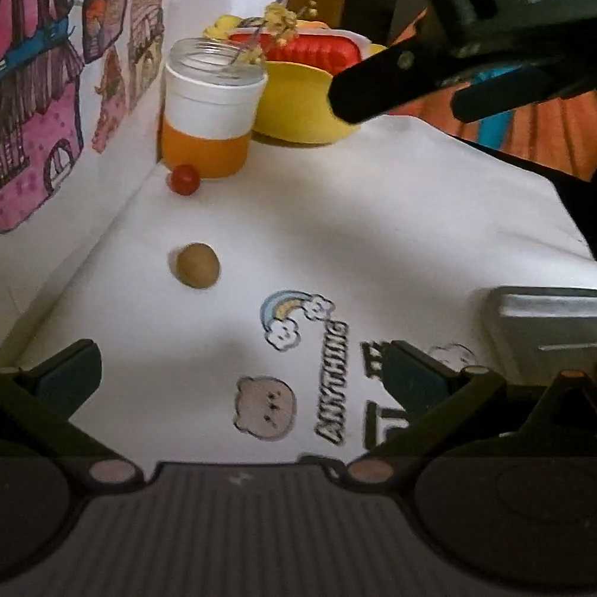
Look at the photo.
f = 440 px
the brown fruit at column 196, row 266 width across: 2.8 centimetres
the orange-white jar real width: 7.6 centimetres
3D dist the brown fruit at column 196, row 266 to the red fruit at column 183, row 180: 10.5 centimetres
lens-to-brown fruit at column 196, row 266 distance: 27.3 centimetres
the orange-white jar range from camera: 32.8 centimetres
